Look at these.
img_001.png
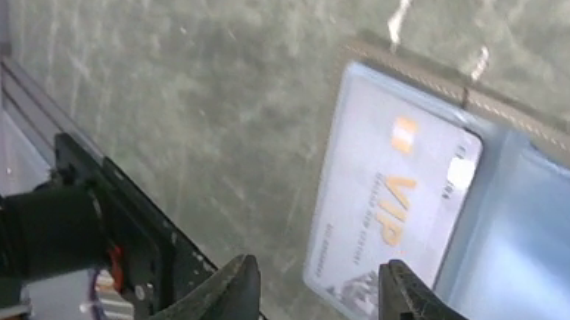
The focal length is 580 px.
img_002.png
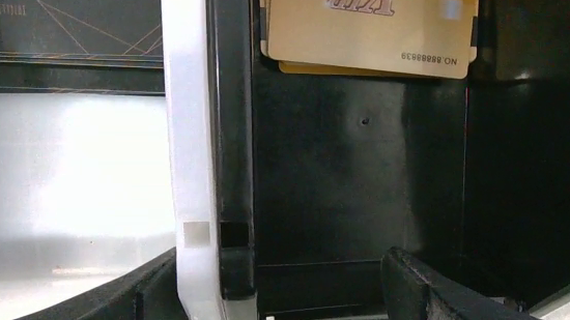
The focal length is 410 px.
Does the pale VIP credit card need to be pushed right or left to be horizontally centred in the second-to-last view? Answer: Left
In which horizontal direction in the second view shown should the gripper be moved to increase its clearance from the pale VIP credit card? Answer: Left
